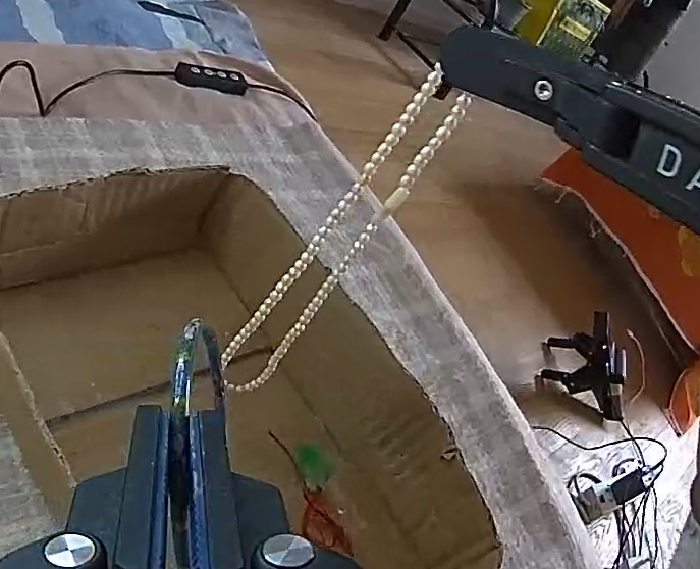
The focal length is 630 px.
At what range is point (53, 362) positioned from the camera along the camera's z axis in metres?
0.28

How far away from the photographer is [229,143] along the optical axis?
48.3 cm

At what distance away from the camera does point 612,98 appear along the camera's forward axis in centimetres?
10.4

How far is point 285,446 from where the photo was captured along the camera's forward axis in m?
0.32

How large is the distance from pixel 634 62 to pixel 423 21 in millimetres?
884

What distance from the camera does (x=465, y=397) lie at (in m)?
0.42

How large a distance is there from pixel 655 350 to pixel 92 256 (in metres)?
1.56

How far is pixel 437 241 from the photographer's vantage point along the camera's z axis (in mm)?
1252

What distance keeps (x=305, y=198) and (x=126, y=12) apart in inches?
12.18

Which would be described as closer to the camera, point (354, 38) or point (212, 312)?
point (212, 312)

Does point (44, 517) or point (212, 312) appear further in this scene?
point (212, 312)

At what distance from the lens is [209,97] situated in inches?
20.39

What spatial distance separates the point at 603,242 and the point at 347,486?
1.50 meters

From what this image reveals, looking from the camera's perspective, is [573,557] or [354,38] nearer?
[573,557]

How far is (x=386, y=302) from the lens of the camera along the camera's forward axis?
0.45 meters

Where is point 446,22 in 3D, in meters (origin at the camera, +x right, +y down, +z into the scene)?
(0.417, -0.980, 2.261)

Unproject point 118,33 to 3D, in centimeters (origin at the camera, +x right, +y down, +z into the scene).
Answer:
(-21.7, -25.0, 55.3)

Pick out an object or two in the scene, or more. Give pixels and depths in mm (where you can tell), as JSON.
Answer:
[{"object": "red-and-green trinket", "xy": [314, 470], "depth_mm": 317}, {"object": "long pearl necklace", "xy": [334, 236]}, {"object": "open cardboard box", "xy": [8, 358], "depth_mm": 206}, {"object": "thin bangle", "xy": [196, 353]}]
